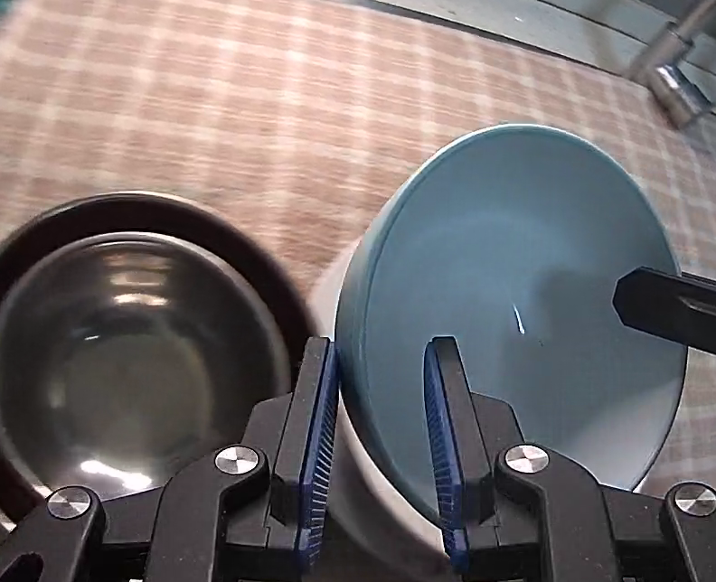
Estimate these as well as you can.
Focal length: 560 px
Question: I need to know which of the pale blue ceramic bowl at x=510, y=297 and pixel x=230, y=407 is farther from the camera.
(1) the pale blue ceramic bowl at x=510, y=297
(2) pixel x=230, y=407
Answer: 2

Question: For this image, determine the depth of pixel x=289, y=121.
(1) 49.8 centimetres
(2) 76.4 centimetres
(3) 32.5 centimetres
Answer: 3

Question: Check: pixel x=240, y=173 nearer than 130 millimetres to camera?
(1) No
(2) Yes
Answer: 1

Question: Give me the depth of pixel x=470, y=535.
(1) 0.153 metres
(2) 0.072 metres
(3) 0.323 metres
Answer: 2

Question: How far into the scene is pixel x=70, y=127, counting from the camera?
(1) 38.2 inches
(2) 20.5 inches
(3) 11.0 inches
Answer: 3

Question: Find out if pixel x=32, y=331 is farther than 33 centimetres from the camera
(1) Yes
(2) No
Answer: 2

